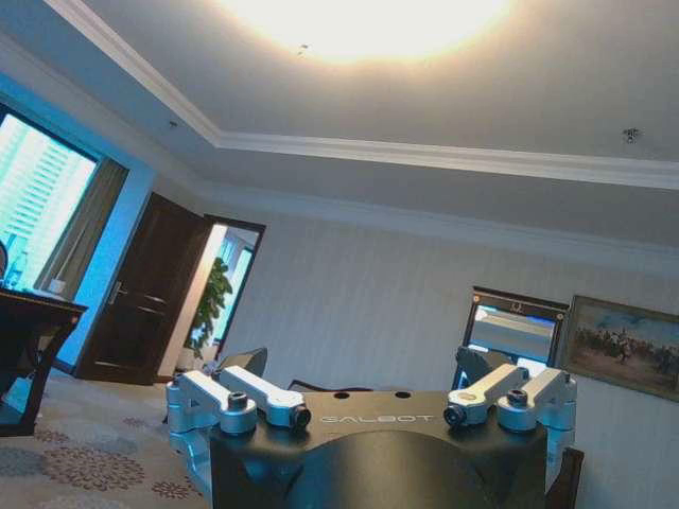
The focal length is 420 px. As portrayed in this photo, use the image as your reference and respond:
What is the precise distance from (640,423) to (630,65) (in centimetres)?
241.4

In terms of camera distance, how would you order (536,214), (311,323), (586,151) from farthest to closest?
1. (311,323)
2. (536,214)
3. (586,151)

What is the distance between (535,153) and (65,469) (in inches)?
131.01

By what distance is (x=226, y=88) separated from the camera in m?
3.087

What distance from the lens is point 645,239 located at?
3.114 m

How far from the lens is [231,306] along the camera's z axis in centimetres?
452.8

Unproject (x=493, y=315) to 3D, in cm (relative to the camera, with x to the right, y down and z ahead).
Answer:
(127.3, 46.2, 343.9)

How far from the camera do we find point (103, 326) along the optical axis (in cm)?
413.9

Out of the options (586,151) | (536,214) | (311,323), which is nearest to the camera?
(586,151)

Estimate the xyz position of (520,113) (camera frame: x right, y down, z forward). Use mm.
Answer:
(1038, -837, 2383)

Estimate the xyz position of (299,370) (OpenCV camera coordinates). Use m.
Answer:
(-0.380, 1.055, 3.963)

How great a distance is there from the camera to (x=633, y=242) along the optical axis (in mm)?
3208

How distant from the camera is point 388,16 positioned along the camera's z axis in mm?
1941

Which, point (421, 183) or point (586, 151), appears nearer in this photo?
point (586, 151)

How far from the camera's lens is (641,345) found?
302.6 cm

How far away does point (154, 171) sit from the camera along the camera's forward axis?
439.2 centimetres

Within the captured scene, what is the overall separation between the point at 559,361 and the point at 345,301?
1872mm

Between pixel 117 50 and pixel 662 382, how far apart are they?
14.707ft

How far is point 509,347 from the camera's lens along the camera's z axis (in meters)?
3.321

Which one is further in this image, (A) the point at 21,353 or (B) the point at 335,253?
(B) the point at 335,253

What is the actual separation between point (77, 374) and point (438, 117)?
396.6cm

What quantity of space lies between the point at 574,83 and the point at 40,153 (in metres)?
4.785

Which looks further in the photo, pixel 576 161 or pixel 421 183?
pixel 421 183
